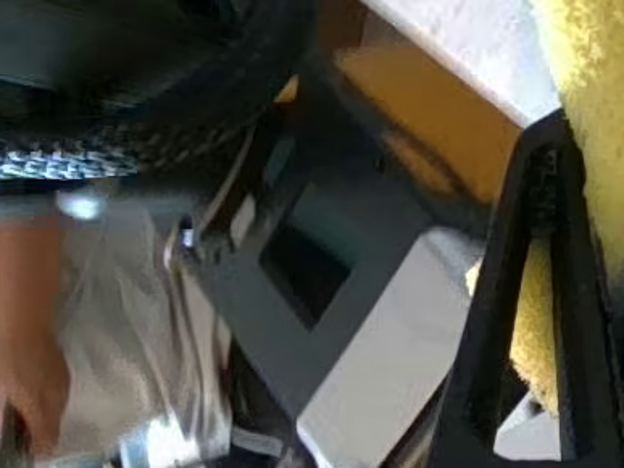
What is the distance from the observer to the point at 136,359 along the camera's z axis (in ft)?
4.06

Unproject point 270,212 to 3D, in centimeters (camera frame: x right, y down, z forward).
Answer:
(-2.1, -1.3, 58.5)

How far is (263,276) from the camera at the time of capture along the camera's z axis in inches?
23.20

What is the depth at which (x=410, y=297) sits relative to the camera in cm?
50.6

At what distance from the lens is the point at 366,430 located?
521 millimetres

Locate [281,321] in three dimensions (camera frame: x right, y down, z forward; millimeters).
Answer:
(-15, 46, 578)

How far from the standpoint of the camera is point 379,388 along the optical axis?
518 mm

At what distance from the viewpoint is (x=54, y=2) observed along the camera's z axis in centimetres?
11.5

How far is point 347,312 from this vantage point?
1.769 ft

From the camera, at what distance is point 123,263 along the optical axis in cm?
123.1

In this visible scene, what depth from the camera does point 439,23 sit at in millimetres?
423
